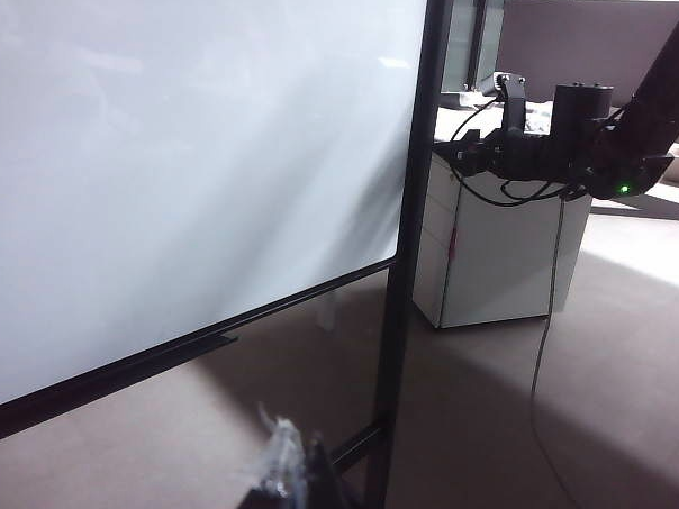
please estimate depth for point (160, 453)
That's 1.29 m.
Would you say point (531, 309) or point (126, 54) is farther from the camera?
Point (531, 309) is farther.
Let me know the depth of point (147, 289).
The camera is 0.50 m from point (147, 289).
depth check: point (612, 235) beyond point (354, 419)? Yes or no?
Yes.
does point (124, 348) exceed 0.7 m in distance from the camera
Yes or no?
No.
